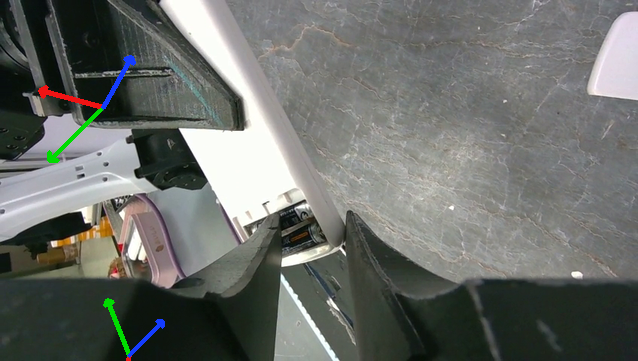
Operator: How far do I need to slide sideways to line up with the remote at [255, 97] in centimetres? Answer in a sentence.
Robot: With respect to the gripper tips, the lateral displacement of the remote at [255, 97] is 2.3 cm to the left.
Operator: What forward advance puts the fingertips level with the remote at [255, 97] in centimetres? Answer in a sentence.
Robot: The gripper's remaining advance to be level with the remote at [255, 97] is 2.7 cm.
